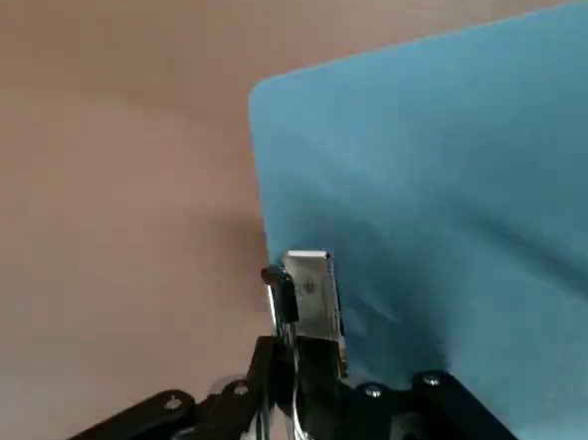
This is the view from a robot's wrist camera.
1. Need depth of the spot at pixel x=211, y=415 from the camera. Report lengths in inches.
Approx. 3.8 inches
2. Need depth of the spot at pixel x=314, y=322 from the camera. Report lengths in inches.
Approx. 5.1 inches
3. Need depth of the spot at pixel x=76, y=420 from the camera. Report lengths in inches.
Approx. 10.8 inches
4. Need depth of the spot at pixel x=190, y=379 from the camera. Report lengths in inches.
Approx. 10.5 inches
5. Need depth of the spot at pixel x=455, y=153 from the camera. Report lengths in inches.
Approx. 4.5 inches
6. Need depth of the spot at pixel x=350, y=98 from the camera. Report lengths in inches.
Approx. 4.8 inches
